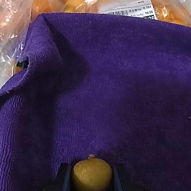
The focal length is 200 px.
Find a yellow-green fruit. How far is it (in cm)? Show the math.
Pixel: (92, 177)
Edges: (74, 187), (110, 166)
Apparent size = sqrt((110 - 74)^2 + (187 - 166)^2) = 42 px
Actual size: about 2.5 cm
Distance from the camera = focal length * actual size / apparent size = 200 * 2.5 / 42 = 11.9 cm
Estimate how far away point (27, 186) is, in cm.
10.5
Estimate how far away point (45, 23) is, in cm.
14.8
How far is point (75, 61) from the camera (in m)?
0.169
